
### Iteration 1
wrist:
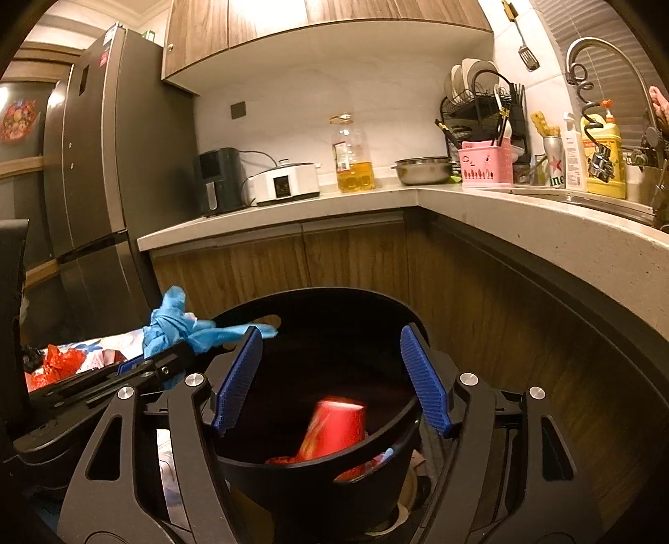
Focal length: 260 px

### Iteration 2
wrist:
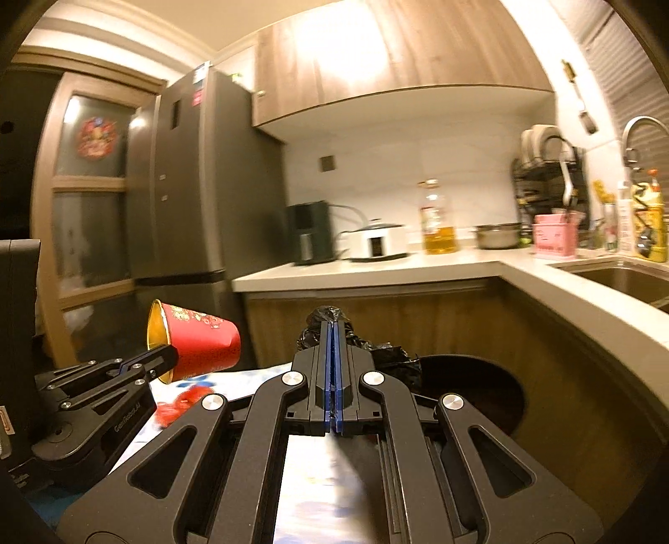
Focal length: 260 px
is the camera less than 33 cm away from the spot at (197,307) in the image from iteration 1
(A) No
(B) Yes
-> A
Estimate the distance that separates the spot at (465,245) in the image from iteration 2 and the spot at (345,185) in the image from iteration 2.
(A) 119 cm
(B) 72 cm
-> B
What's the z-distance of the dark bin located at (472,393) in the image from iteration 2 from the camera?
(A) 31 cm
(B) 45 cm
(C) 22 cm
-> A
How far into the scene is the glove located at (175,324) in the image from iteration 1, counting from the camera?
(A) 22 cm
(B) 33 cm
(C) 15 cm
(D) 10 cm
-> C
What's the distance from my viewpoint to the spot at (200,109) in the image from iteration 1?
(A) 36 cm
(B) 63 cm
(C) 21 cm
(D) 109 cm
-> D
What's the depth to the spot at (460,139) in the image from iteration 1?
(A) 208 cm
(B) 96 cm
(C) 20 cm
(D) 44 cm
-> B
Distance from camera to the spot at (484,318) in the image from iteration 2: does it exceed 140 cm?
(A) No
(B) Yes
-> A
